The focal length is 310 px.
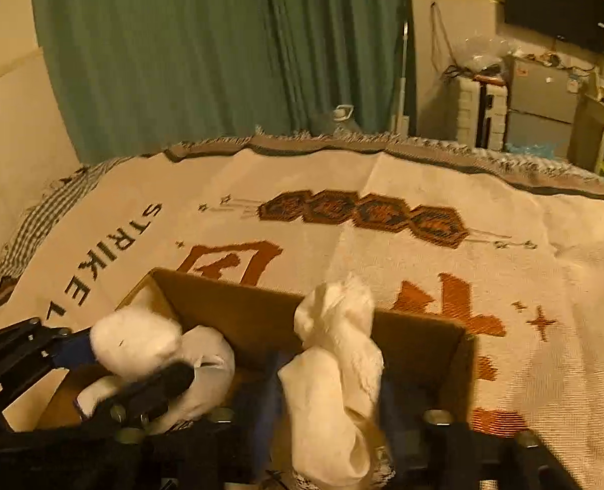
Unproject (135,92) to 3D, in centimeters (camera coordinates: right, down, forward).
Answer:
(-65.9, -61.3, 97.9)

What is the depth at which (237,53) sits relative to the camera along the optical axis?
1.483 metres

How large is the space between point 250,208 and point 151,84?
3.411ft

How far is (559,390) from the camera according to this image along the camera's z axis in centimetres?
15.5

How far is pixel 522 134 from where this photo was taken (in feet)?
4.072

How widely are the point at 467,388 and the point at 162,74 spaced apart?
4.670ft

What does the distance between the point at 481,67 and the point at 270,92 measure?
1.289 m

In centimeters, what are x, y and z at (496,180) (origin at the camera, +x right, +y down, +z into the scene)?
(27.5, -10.0, 37.5)

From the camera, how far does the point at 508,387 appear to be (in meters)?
0.181

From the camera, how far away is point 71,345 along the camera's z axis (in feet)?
0.419

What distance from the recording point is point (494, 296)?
0.245 meters

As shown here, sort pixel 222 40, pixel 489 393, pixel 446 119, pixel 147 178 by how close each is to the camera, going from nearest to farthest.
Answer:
pixel 489 393, pixel 147 178, pixel 222 40, pixel 446 119

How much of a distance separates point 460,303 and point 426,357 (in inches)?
5.02

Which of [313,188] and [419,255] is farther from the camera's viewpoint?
[313,188]

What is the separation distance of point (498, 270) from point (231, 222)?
325mm

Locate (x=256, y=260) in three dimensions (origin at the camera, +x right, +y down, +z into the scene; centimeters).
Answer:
(-5.0, 1.6, 33.2)

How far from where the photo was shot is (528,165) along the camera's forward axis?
39.7cm

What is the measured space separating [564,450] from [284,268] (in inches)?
11.95

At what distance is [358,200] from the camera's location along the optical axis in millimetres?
375

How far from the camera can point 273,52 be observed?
5.912 ft

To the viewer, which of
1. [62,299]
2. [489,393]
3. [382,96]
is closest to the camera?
[489,393]

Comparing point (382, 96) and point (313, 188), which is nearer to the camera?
point (313, 188)

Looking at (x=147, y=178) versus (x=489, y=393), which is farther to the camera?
(x=147, y=178)
